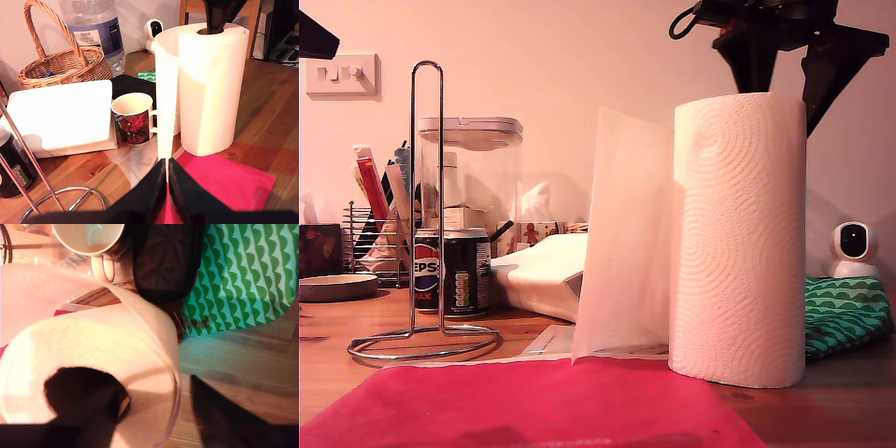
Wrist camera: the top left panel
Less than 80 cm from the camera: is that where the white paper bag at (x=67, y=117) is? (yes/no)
Yes.
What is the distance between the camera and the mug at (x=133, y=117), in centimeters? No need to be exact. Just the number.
43
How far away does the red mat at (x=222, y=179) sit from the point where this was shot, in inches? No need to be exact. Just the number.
15
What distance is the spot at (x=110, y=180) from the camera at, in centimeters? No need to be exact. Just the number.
41
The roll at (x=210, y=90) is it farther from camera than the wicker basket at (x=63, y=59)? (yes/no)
No.
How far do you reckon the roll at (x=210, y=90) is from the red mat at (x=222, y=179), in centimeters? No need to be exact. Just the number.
14
